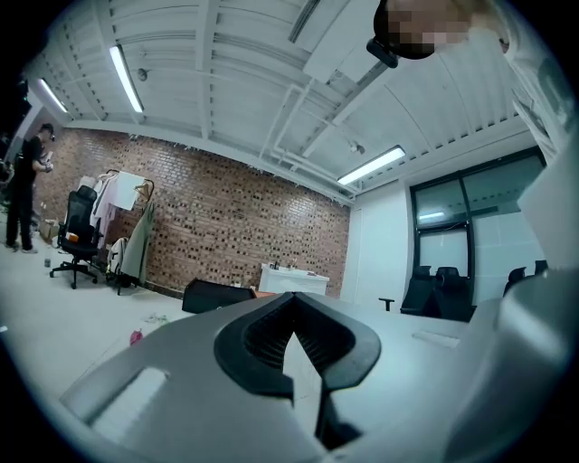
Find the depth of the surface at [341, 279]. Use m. Around 2.77 m
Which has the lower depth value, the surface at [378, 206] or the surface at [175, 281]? The surface at [175, 281]
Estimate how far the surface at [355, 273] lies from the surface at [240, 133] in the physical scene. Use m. Around 3.45 m
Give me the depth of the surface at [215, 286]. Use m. Around 0.45 m
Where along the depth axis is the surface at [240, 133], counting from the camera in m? Around 2.04 m
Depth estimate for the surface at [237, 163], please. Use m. Around 2.18 m
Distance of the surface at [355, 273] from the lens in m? Around 2.53 m
